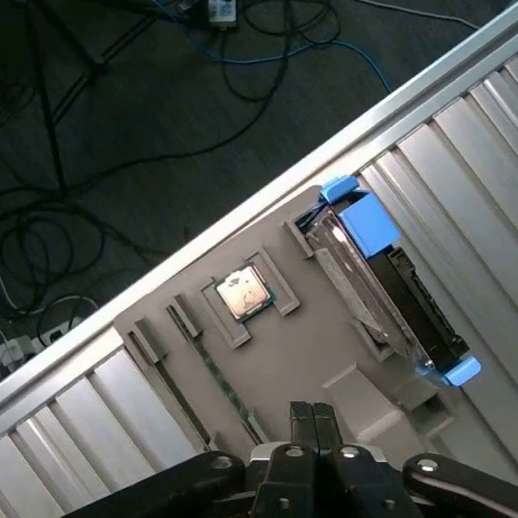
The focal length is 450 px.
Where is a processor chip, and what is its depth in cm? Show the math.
Position in the image: (244, 292)
Edge pixels: (231, 273), (256, 310)
Size in the image = √((256 - 231)² + (310 - 273)²) = 45 px
Real size ≈ 3.5 cm
Depth = focal length × real size / size in the image = 450 × 3.5 / 45 = 35.0 cm
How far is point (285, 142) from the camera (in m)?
1.213
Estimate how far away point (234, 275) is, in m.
0.351
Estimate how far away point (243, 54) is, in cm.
122.0
